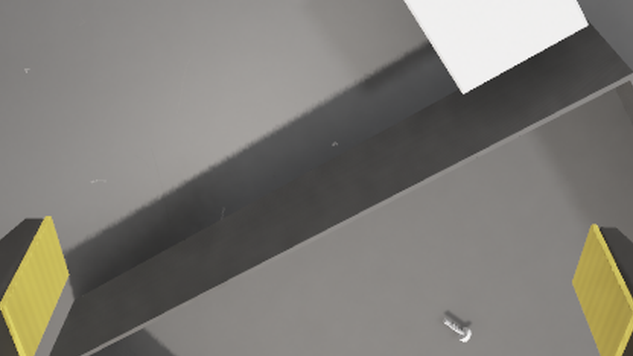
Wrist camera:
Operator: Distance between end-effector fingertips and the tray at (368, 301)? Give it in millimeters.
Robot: 211 millimeters
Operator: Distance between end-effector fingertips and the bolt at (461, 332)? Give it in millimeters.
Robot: 231 millimeters
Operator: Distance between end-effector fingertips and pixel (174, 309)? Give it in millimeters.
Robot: 162 millimeters
